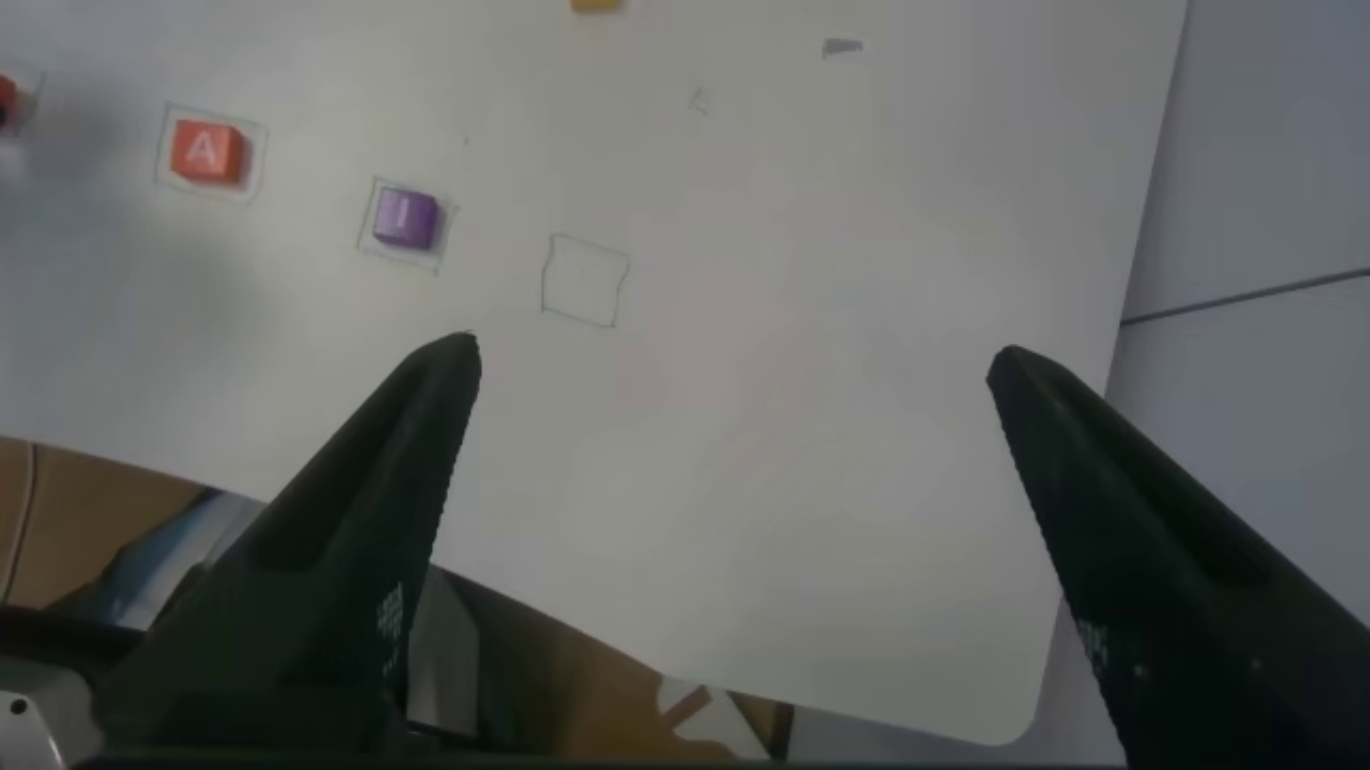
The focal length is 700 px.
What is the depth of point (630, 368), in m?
0.434
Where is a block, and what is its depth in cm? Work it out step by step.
Position in the image: (206, 142)
Edge pixels: (204, 183), (212, 122)
Apparent span = √((212 − 204)² + (183 − 122)²) = 62 px
Physical span ≈ 3.5 cm
Distance = focal length × physical span ÷ apparent span = 700 × 3.5 ÷ 62 = 39.5 cm
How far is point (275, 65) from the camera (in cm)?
41.0
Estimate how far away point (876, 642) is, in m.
0.446
